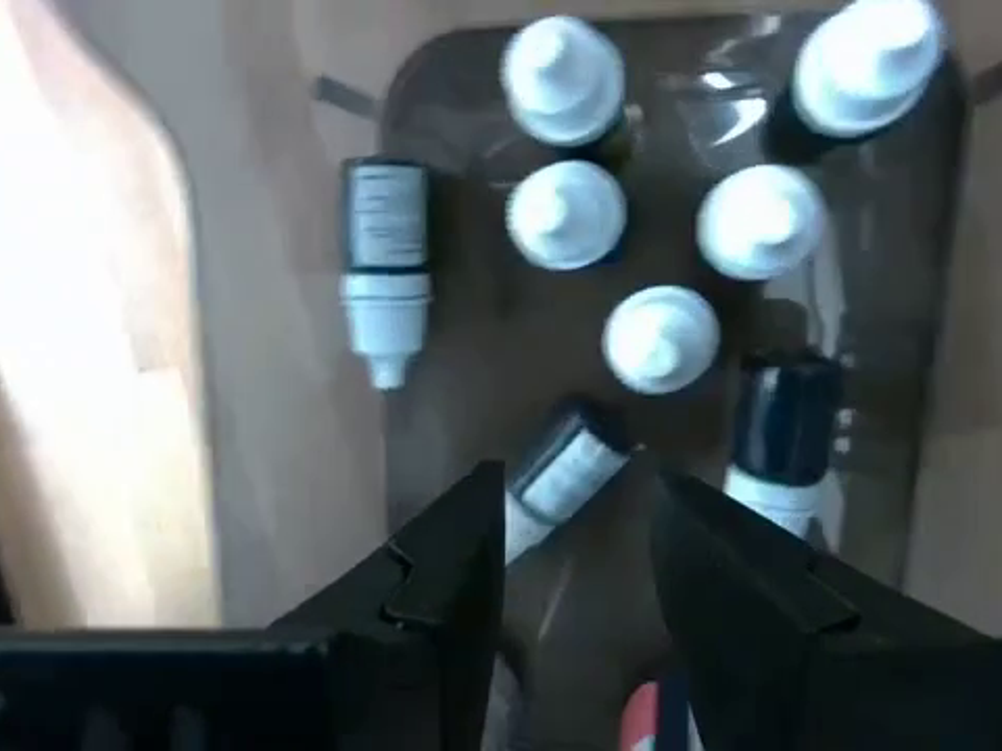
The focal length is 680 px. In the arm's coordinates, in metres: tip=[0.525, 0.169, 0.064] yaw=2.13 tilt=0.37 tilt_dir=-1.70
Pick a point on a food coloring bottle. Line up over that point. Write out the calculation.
Food coloring bottle: pixel (558, 466)
Going straight down, the gripper lands at: (620, 459)
Error right in the picture: about -0.013 m
Error up in the picture: about -0.001 m
Picture right, in the arm's axes = (cos(yaw), sin(yaw)) = (cos(2.13), sin(2.13)) = (-0.531, 0.848)
Picture up, in the arm's axes = (-sin(yaw), cos(yaw)) = (-0.848, -0.531)
Move = error right * picture right + error up * picture up = -0.013 * (-0.531, 0.848) + (-0.001) * (-0.848, -0.531) = (0.008, -0.010) m
Target = tip + move = (0.525, 0.169) + (0.008, -0.010) = (0.533, 0.159) m
Distance to move = sqrt(0.008^2 + (-0.010)^2) = 0.013 m
Lined up to begin with (within 0.02 m)? 0.013 < 0.02, so yes
